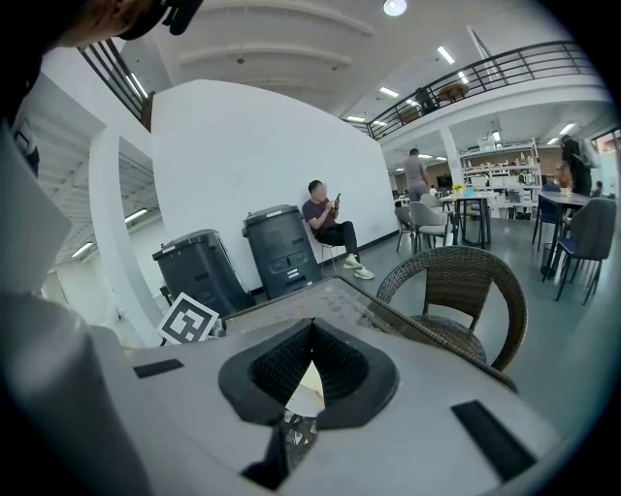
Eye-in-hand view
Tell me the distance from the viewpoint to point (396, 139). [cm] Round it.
351 centimetres
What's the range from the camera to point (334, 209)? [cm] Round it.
191 centimetres
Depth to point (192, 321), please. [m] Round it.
0.15 metres
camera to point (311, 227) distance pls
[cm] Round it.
190 centimetres
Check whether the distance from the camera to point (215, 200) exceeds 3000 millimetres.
nope
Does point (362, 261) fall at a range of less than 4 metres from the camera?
yep
